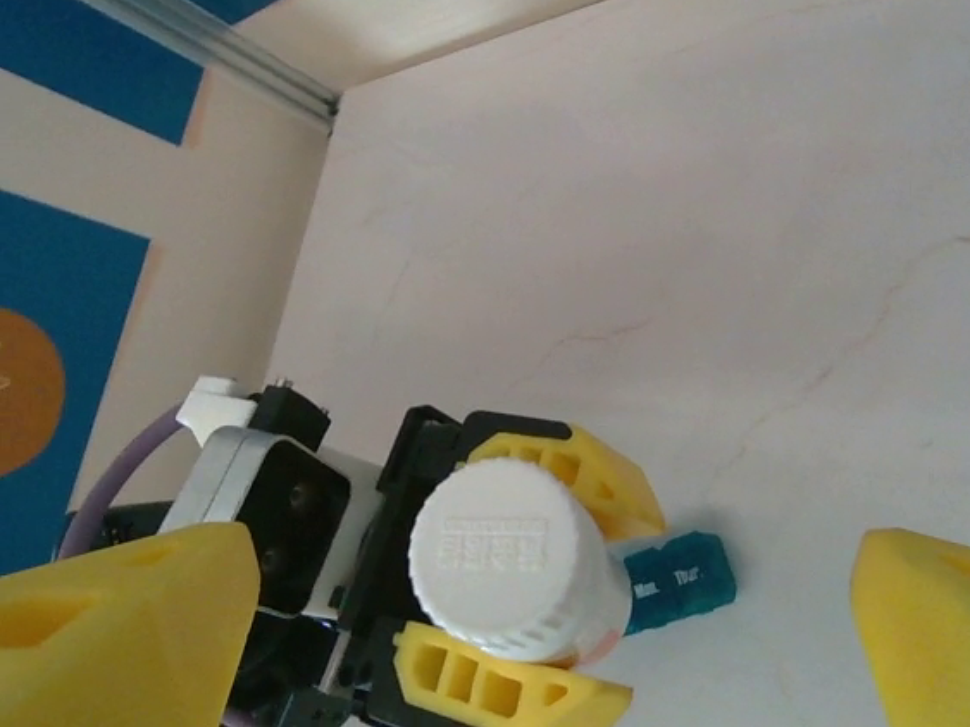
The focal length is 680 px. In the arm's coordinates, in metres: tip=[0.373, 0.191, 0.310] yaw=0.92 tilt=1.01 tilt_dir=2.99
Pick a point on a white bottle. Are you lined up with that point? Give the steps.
White bottle: pixel (516, 572)
Going straight down, the gripper lands at: (937, 570)
Offset right in the picture ~ -0.039 m
Offset up in the picture ~ -0.002 m
Picture right, in the arm's axes = (cos(yaw), sin(yaw)) = (cos(0.92), sin(0.92)) = (0.606, 0.796)
Picture up, in the arm's axes = (-sin(yaw), cos(yaw)) = (-0.796, 0.606)
Move = offset right * picture right + offset up * picture up = -0.039 * (0.606, 0.796) + (-0.002) * (-0.796, 0.606) = (-0.022, -0.032) m
Goal = tip + move = (0.373, 0.191) + (-0.022, -0.032) = (0.351, 0.159) m
Distance to move = sqrt((-0.022)**2 + (-0.032)**2) = 0.039 m
Lined up (within 0.02 m)? 0.039 >= 0.02, so no
